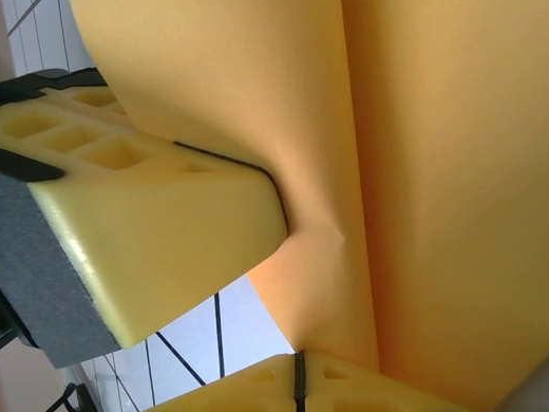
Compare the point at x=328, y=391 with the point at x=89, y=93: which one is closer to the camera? the point at x=328, y=391
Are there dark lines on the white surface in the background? Yes, dark lines run across the white surface.
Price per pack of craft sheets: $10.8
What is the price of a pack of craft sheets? A pack of craft sheets costs $10.8.
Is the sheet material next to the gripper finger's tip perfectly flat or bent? Bent, with a dent
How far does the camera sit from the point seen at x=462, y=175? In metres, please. 0.068m
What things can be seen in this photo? Yellow gripper fingers, orange-yellow paper-like sheet material, and a white surface with dark lines are in view.
